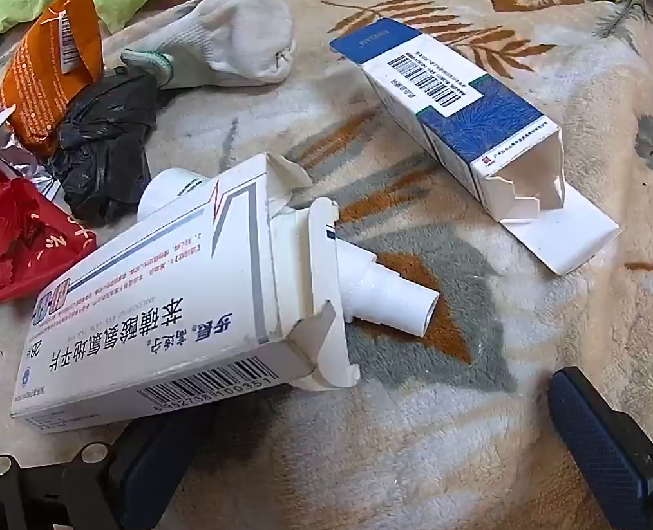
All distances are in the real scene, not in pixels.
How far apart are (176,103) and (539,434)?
238mm

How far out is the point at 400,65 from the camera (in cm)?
14.6

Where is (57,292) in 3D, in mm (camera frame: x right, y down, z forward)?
(-101, 11, 123)

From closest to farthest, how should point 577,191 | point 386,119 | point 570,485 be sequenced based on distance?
point 570,485
point 577,191
point 386,119

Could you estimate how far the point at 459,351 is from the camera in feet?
0.380

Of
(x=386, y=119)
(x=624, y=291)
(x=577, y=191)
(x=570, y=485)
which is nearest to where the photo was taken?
(x=570, y=485)

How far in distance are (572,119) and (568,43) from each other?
0.357 ft

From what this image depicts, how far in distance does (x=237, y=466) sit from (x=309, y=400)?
0.102 ft

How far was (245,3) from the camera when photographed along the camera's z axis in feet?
0.550

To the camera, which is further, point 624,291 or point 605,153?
point 605,153

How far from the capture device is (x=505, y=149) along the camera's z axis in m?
0.111

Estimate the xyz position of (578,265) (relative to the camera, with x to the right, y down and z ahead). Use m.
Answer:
(0.090, 0.001, 0.122)

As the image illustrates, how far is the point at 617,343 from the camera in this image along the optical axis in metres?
0.103

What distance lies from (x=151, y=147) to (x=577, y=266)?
215 millimetres

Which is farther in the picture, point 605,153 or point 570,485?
point 605,153

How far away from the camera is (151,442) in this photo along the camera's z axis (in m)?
0.082

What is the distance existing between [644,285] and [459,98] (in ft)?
0.328

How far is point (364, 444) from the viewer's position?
10.5 centimetres

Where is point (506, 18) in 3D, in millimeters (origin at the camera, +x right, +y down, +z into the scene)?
(137, -199, 248)

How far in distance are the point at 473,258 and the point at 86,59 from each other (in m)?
0.208

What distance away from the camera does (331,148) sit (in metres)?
0.177

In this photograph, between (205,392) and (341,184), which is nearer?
(205,392)

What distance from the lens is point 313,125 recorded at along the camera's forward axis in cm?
18.9
